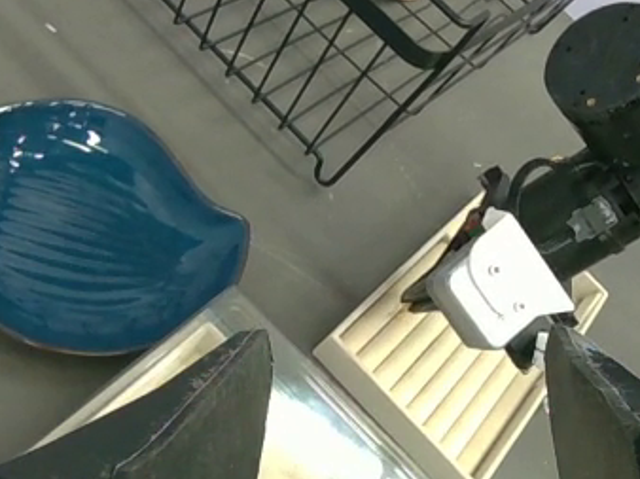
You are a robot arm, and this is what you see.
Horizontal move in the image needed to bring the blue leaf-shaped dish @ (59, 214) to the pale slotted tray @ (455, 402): right.
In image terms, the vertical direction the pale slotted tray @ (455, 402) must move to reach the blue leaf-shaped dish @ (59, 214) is up.
